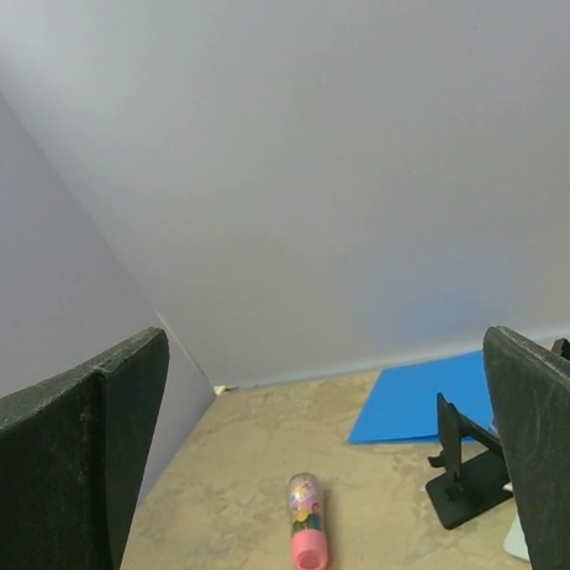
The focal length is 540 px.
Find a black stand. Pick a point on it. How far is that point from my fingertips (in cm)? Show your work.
Where the fingertips would meet: pixel (324, 337), depth ≈ 15.0 cm
Black stand: pixel (464, 490), depth ≈ 59.0 cm
Ahead = object depth - fingertip depth = 59.0 - 15.0 = 44.0 cm
Right of the fingertips ≈ 14.9 cm
Down from the fingertips ≈ 21.4 cm
Straight-line distance = √(ahead² + right² + down²) = √(44.0² + 14.9² + 21.4²) = 51.1 cm
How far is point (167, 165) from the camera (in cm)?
86.4
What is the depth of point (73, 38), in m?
0.79
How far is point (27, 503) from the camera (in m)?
0.08
